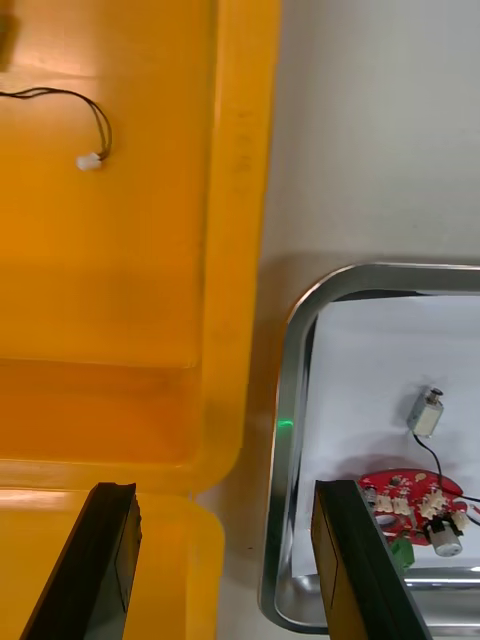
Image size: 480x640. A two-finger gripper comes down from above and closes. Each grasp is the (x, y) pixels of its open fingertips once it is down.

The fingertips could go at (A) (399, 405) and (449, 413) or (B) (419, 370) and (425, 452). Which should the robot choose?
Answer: A

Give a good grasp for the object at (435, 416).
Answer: [[399, 401], [449, 416]]

